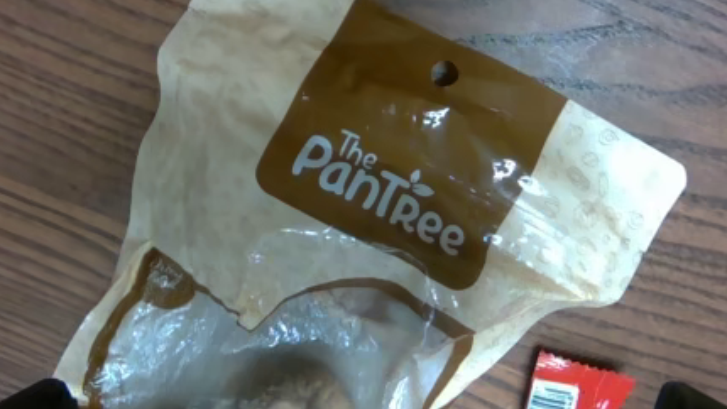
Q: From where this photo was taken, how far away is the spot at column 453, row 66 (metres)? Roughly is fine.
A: ~0.16 metres.
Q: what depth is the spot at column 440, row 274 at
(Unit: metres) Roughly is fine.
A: ~0.15 metres.
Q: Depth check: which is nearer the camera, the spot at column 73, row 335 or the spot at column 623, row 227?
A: The spot at column 623, row 227.
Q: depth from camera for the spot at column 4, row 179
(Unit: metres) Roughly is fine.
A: ~0.18 metres.
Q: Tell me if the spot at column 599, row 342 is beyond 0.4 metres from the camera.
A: No.
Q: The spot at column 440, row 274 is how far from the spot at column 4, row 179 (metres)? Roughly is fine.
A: ~0.15 metres.
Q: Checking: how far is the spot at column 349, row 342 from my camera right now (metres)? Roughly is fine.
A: ~0.18 metres.
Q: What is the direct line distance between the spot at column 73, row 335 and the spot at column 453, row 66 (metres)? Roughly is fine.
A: ~0.16 metres.
